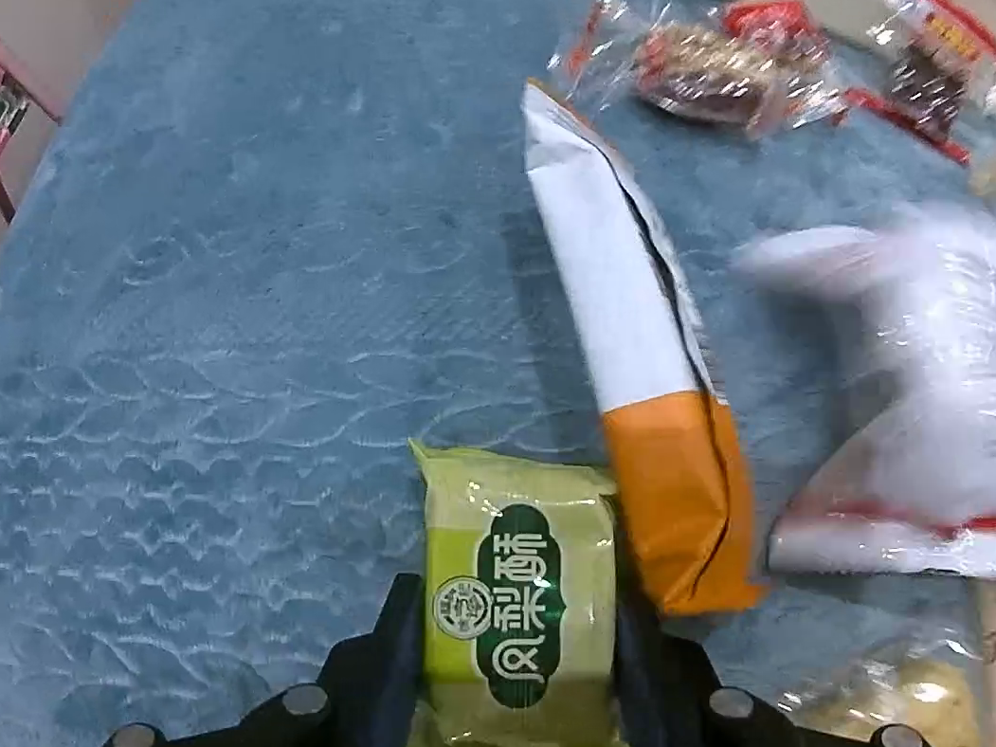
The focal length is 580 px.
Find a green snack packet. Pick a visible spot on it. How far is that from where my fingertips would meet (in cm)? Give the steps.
Where the fingertips would meet: pixel (506, 598), depth ≈ 13.1 cm
Green snack packet: pixel (520, 583), depth ≈ 10.7 cm
Forward = object depth - fingertip depth = 10.7 - 13.1 = -2.4 cm
Right of the fingertips ≈ 0.3 cm
Down from the fingertips ≈ -0.9 cm
Total distance = sqrt(forward^2 + right^2 + down^2) = sqrt((-2.4)^2 + 0.3^2 + (-0.9)^2) = 2.6 cm
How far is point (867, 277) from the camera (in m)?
0.121
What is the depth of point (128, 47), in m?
0.180
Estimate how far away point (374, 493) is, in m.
0.137
